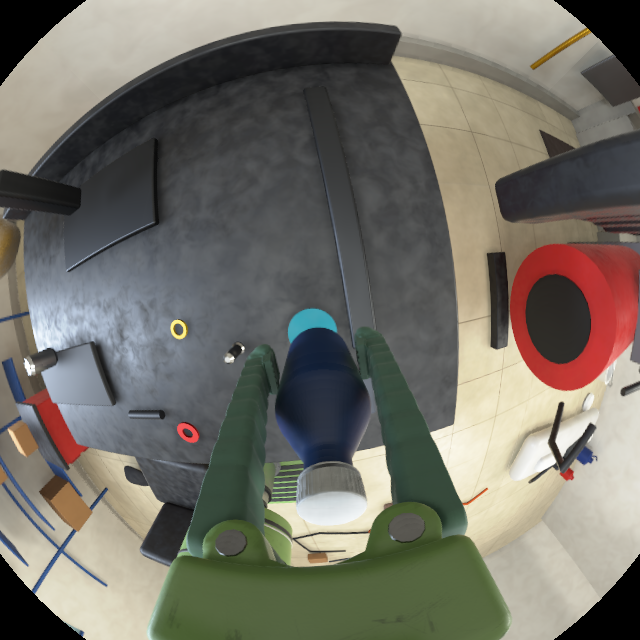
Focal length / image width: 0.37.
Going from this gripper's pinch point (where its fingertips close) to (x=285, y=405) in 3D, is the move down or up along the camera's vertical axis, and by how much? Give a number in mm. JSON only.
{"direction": "down", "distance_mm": 22}

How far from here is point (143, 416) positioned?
0.445 m

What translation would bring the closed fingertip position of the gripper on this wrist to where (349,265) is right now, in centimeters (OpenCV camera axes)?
(5.5, -13.1, 17.4)

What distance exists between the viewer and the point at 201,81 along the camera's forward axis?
0.947ft

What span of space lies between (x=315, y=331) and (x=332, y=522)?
0.201 metres

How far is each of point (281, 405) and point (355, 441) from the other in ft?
0.188

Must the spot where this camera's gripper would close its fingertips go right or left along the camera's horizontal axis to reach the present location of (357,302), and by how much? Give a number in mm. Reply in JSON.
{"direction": "right", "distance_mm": 70}

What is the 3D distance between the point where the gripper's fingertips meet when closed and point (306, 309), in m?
0.204

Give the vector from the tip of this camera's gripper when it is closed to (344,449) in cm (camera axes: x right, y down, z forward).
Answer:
(1.7, 3.6, -11.2)

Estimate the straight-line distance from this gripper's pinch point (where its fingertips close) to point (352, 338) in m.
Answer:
0.211

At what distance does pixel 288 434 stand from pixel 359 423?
0.154 feet

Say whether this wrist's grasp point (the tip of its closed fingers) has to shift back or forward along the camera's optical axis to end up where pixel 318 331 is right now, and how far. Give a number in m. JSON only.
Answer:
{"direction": "forward", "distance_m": 0.038}

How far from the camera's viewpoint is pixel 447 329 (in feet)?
1.471

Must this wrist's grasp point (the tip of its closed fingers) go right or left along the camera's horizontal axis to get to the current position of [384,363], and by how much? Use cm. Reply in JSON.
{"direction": "right", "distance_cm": 4.6}

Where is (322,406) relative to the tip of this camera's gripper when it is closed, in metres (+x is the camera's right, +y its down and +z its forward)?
(0.005, 0.017, -0.090)

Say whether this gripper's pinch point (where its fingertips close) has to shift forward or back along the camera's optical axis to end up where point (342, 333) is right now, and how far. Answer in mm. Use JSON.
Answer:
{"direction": "forward", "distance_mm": 211}

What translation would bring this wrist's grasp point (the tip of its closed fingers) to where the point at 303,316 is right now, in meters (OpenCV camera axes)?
(-0.026, -0.042, 0.198)

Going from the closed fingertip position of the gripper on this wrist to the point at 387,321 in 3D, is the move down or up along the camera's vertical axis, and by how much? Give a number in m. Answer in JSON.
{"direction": "up", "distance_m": 0.033}

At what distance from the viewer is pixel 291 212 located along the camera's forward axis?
0.397m

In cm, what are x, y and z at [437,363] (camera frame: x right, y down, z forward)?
(25.1, 9.3, 46.2)
